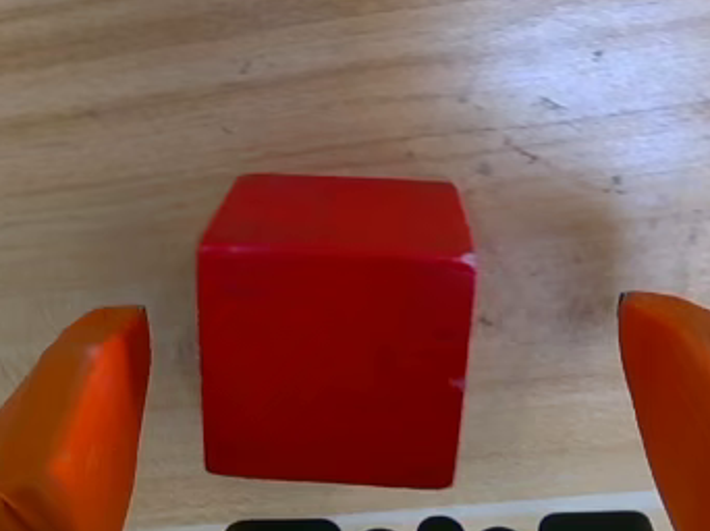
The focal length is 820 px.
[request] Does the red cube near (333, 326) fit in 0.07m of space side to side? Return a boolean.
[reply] True
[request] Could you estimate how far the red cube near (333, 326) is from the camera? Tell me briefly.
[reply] The camera is 0.111m from the red cube near (333, 326).
